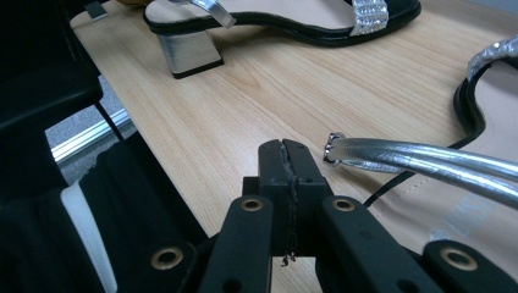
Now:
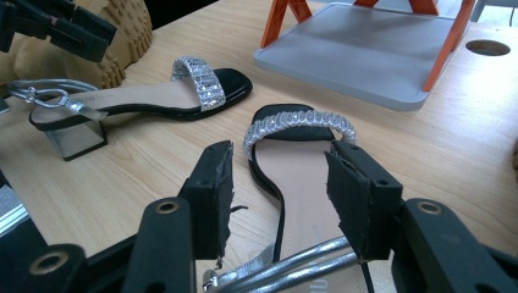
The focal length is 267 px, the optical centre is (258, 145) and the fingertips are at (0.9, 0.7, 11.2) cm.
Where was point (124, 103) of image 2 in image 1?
[254, 10]
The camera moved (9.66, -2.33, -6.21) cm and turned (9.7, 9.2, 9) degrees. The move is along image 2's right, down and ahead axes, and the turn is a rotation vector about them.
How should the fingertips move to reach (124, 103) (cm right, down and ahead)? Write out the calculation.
In image 1: (254, 10)
Lens distortion: small
With the camera's turn undone = (254, 10) rotated by (-9.7, -9.2, -9) degrees = (196, 66)
Disparity in x = 196 - 124 = 72 px
Pixels from centre = 196 - 258 = -62 px
Depth = (focal length × move right - pixels from centre × move ahead) / disparity = (267 × 9.66 - (-62) × (-6.21)) / 72 = (2579.22 - 385.02) / 72 = 2194.2 / 72 = 30.5 cm
Right of the camera ≈ -15.4 cm
Down from the camera ≈ -5.0 cm
Offset = (right, down, depth) - fingertips = (-15.4, -5.0, 30.5) - (0.9, 0.7, 11.2) = (-16.3, -5.7, 19.3) cm
Is that point where the fingertips would close? no
